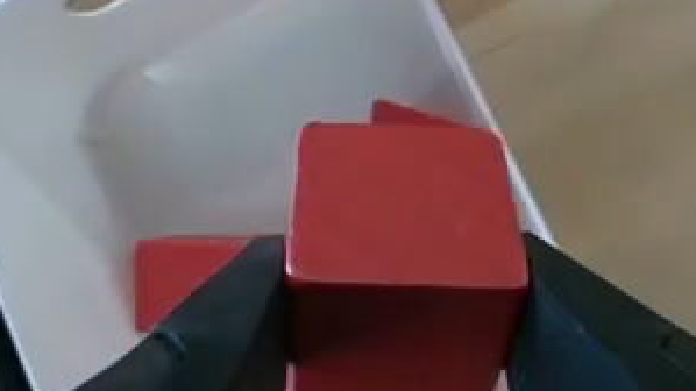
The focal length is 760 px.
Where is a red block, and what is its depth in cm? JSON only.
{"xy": [406, 268], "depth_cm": 9.0}
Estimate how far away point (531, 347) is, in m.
0.087
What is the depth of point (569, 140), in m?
0.249
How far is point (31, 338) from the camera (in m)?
0.204
